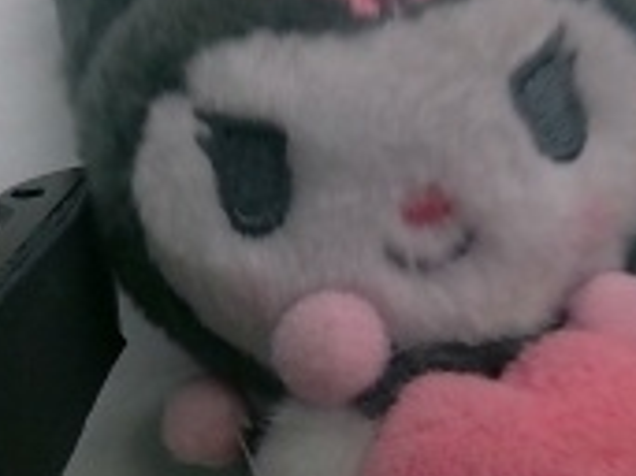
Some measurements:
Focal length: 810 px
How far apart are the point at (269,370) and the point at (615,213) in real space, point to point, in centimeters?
3.8 centimeters
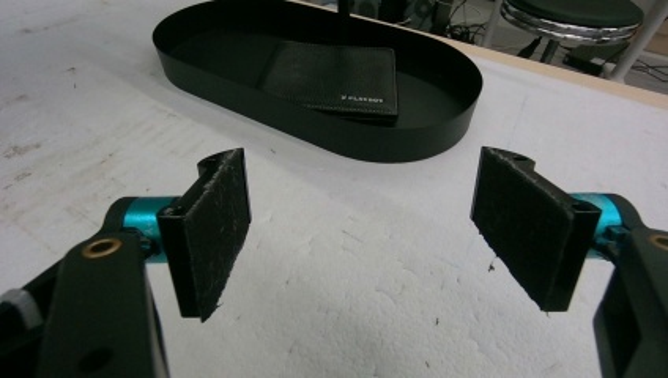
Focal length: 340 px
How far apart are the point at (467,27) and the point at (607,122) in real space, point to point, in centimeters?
185.6 centimeters
